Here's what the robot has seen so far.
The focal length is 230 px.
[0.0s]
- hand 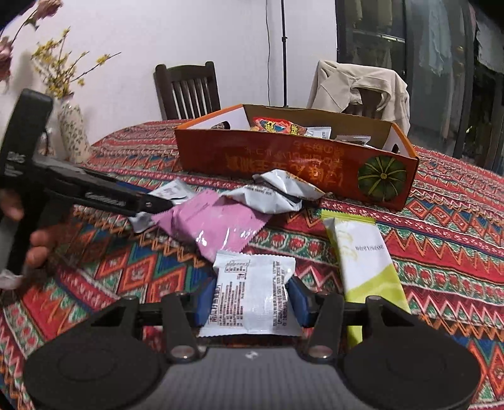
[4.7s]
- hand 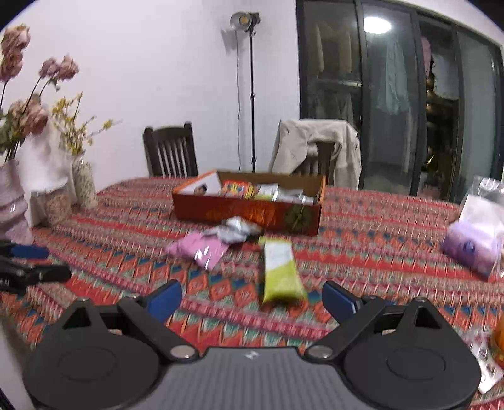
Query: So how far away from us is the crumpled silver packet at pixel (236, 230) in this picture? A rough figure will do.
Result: About 39 centimeters from the camera.
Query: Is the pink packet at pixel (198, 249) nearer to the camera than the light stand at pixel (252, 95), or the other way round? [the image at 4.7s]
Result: Going with the pink packet.
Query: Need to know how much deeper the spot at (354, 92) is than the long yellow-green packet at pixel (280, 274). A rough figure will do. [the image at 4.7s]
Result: Just about 142 centimeters.
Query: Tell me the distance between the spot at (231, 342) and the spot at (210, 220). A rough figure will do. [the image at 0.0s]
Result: I'd say 11 centimeters.
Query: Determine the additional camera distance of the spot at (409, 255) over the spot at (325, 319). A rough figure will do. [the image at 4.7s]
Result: I'd say 11 centimeters.
